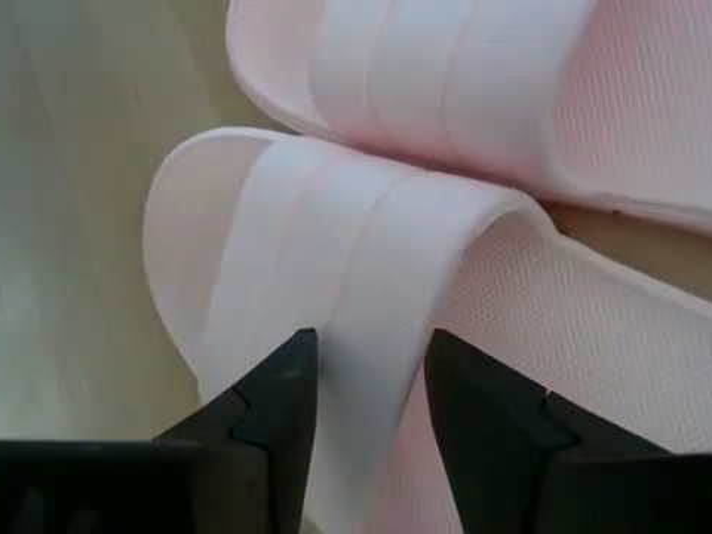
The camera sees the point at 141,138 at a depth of 0.218 meters.
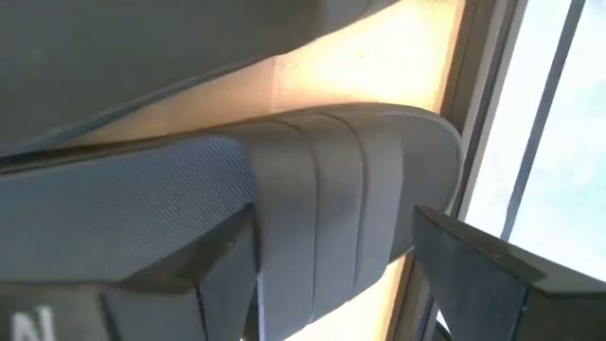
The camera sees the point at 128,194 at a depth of 0.115 meters.
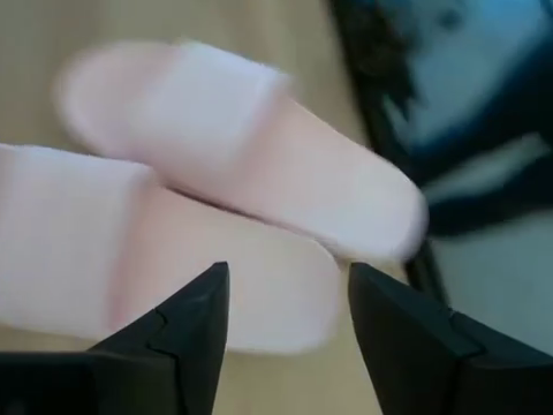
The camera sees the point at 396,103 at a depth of 0.324 meters.
